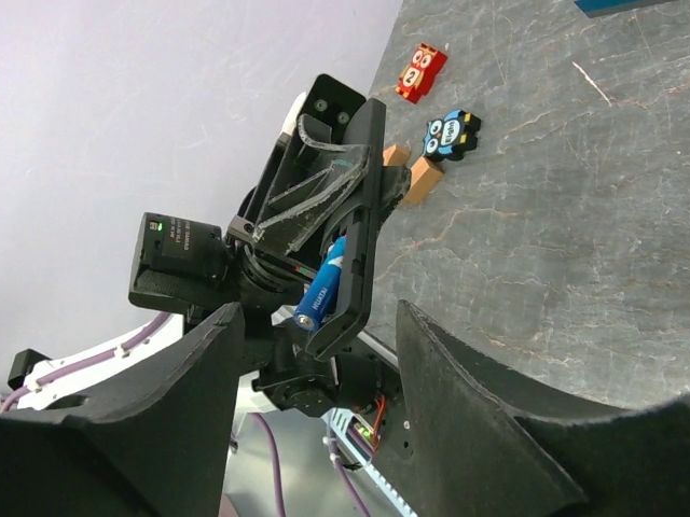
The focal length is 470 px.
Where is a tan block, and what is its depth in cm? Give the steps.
Pixel: (425, 171)
Opposite edges: (403, 200), (433, 163)
Apparent size = √((433 − 403)² + (200 − 163)²) = 48 px
Actual size ≈ 5.6 cm
Distance from the camera = focal length × actual size ÷ apparent size = 470 × 5.6 ÷ 48 = 54.8 cm
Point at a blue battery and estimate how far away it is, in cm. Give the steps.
Pixel: (317, 301)
Opposite edges: (302, 327), (342, 257)
Apparent size = √((342 − 302)² + (327 − 257)²) = 81 px
Actual size ≈ 3.1 cm
Distance from the camera = focal length × actual size ÷ apparent size = 470 × 3.1 ÷ 81 = 18.0 cm
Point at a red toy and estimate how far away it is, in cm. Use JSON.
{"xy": [415, 80], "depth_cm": 59.9}
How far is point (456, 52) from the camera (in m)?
0.575
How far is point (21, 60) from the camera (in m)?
0.562
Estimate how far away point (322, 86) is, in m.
0.319
